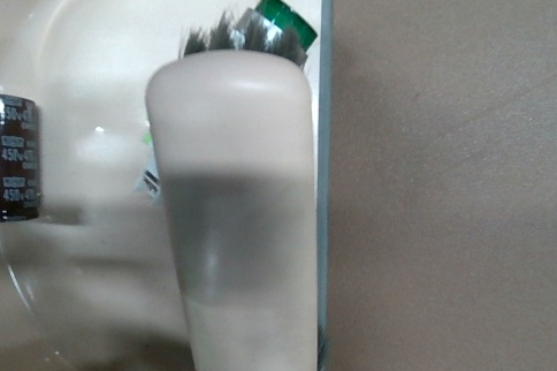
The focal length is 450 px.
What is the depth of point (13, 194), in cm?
17.8
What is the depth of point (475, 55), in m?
0.168
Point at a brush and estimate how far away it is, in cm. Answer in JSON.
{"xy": [229, 106], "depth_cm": 11.0}
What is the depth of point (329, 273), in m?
0.189
